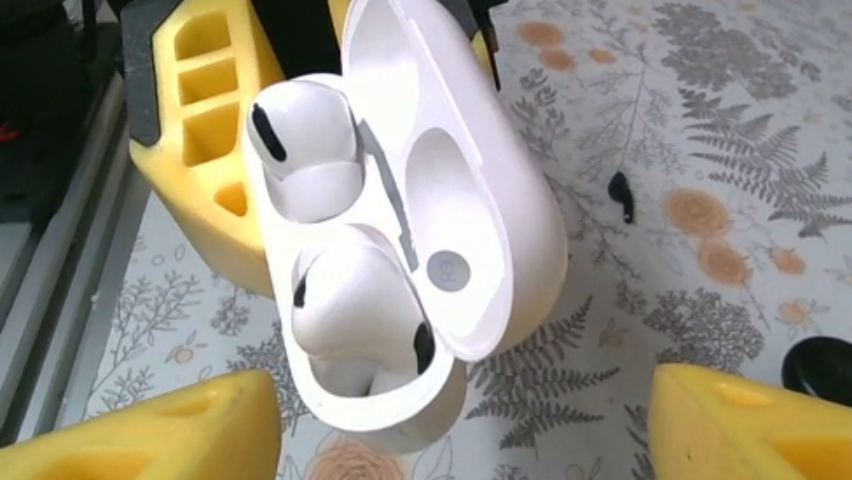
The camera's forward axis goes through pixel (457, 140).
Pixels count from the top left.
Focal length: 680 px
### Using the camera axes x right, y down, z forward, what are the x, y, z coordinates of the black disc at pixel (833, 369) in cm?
17.3, 10.5, 31.0

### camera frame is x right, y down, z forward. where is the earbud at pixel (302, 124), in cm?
-2.2, -0.2, 9.9

